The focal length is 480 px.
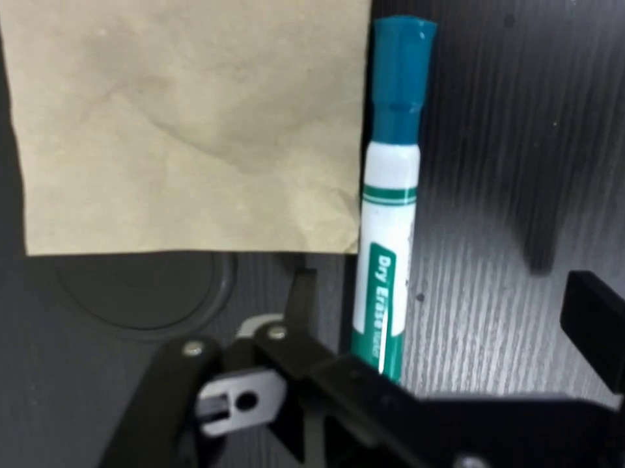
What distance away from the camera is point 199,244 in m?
0.169

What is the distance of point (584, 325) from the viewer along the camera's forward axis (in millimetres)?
143

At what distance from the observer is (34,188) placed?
0.539 ft

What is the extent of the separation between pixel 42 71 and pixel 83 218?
0.047 m

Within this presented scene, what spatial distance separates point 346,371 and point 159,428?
0.035 m

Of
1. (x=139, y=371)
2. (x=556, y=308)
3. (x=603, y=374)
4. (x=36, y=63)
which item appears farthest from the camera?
(x=139, y=371)

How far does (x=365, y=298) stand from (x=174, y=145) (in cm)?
8.1

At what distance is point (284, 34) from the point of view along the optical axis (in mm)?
147

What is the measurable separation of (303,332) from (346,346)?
7.3cm

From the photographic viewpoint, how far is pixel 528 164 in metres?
0.159

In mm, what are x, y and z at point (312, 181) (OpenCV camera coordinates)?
(0, -18, 160)

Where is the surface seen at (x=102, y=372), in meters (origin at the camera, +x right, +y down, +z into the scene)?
(-0.085, 0.056, 0.201)

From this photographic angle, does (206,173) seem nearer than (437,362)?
Yes

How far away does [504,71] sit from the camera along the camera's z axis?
0.492 feet

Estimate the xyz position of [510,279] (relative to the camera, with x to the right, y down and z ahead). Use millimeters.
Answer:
(74, 17, 174)

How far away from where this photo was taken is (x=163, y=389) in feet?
0.319

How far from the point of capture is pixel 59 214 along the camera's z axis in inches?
6.55

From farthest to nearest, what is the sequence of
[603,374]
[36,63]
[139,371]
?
[139,371] > [36,63] > [603,374]

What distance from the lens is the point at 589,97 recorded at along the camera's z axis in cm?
15.0

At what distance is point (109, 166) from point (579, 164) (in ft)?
0.517

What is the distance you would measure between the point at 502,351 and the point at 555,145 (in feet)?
0.271

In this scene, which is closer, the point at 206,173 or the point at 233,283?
the point at 206,173

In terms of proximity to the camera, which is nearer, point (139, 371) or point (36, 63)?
point (36, 63)
